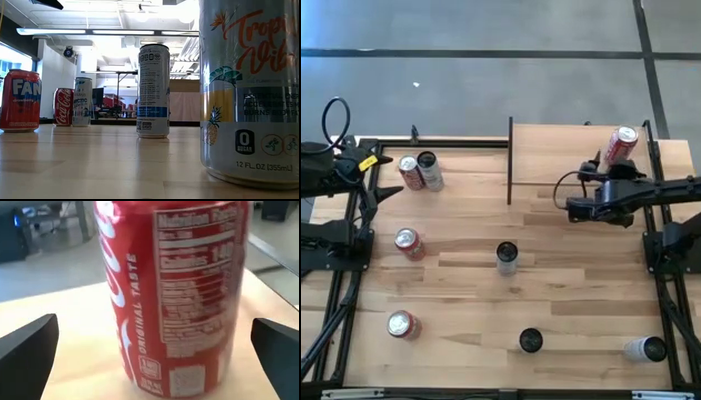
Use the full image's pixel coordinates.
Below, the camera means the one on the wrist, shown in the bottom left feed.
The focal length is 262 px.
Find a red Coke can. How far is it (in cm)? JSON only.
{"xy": [173, 265], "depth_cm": 9.8}
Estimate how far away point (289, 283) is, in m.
1.884
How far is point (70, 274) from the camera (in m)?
2.289
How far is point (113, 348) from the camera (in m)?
0.179
